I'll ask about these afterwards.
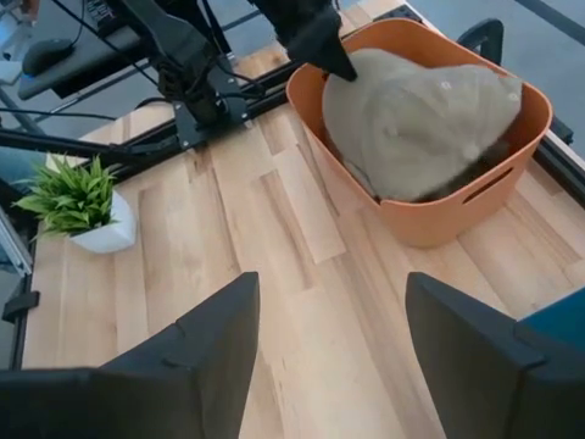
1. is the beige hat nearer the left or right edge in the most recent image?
right
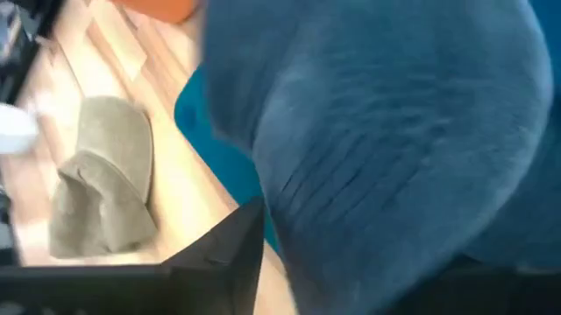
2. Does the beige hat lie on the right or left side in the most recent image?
left
